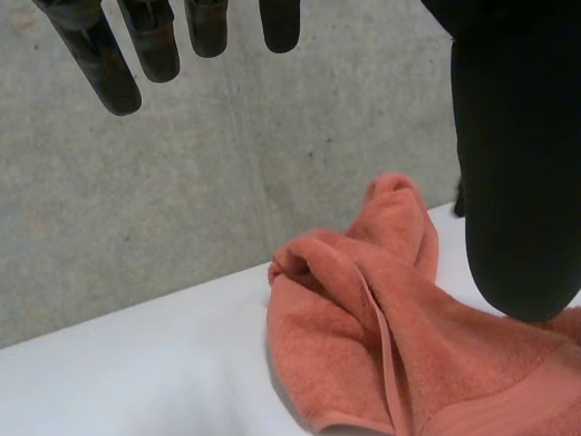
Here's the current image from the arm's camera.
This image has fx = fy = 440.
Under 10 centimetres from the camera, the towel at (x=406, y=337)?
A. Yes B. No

B

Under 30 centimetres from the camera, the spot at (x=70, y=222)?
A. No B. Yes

A

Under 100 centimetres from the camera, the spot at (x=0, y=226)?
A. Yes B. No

A

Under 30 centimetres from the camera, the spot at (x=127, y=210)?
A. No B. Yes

A

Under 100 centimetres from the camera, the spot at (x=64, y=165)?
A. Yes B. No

A

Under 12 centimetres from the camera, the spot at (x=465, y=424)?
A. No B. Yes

A

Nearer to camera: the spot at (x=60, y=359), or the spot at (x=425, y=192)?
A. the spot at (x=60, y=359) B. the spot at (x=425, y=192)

A

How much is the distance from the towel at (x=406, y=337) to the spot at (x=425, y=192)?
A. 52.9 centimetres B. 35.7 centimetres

A

